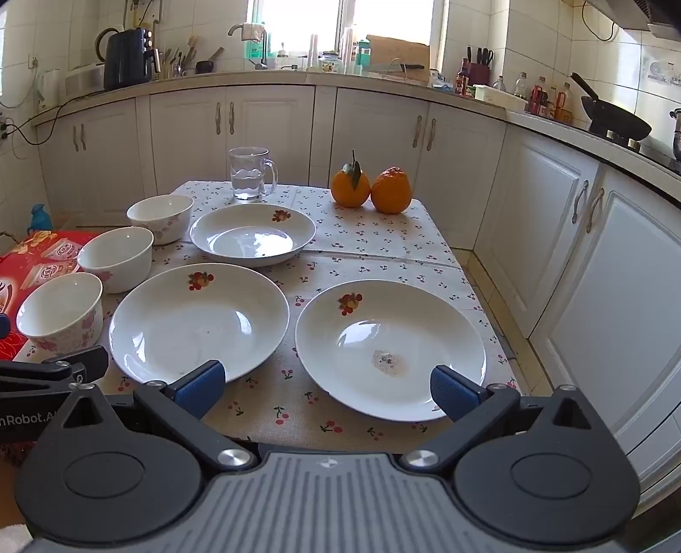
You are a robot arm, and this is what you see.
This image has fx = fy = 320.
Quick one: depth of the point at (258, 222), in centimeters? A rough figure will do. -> It's roughly 51 cm from the lens.
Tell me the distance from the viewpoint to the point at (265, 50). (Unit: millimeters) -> Close to 1321 mm.
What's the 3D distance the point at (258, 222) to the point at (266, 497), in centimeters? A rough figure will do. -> Estimated: 50 cm.
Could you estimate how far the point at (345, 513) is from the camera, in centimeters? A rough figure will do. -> Roughly 4 cm from the viewpoint.
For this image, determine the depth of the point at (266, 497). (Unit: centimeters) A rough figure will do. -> I'd say 4 cm.
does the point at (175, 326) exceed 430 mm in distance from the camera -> No.
